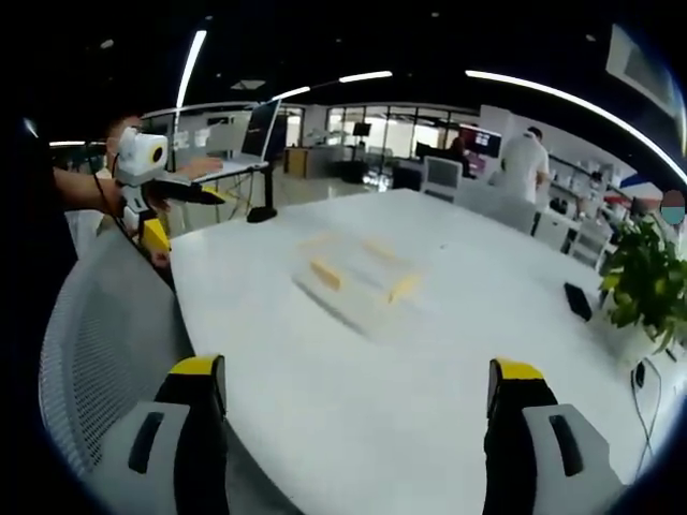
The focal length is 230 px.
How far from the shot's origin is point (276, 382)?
22.5cm

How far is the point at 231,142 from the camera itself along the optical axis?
492.0 cm

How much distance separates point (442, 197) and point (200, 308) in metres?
2.549

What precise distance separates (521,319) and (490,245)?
37.1cm

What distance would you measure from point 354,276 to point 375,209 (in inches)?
17.75

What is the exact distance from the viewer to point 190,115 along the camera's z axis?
393.2 centimetres

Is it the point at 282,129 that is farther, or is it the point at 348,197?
the point at 282,129

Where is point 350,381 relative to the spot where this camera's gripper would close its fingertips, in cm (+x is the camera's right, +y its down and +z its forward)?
(-1.4, 8.5, 11.1)

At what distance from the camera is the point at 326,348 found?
11.01 inches

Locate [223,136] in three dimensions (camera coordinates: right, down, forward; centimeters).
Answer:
(-348.2, -336.3, 474.4)

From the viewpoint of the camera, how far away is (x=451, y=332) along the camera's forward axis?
317mm

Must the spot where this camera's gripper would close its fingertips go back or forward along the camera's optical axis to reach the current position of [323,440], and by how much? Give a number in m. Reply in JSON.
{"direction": "forward", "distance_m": 0.045}

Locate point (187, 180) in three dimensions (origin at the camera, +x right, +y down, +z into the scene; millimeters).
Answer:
(-259, -126, 271)

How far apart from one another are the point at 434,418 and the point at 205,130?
686.8 centimetres

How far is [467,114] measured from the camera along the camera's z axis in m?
4.547

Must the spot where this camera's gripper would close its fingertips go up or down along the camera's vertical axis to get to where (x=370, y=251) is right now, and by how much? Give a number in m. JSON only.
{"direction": "up", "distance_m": 0.077}

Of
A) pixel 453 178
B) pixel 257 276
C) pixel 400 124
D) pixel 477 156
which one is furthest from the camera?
pixel 400 124

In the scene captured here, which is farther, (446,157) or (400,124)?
(400,124)

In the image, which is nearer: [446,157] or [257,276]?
[257,276]

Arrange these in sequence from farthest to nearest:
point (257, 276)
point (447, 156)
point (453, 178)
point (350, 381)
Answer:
point (447, 156), point (453, 178), point (257, 276), point (350, 381)

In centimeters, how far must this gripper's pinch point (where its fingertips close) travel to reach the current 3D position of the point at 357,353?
16.1

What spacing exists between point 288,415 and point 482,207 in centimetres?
119.2

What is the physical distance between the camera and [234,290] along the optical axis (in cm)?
35.4

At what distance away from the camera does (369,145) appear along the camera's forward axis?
538.2 centimetres

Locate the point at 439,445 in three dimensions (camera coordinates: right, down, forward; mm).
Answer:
(91, 193, 166)

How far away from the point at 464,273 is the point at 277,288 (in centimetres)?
39.6

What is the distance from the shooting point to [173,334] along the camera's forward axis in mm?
254
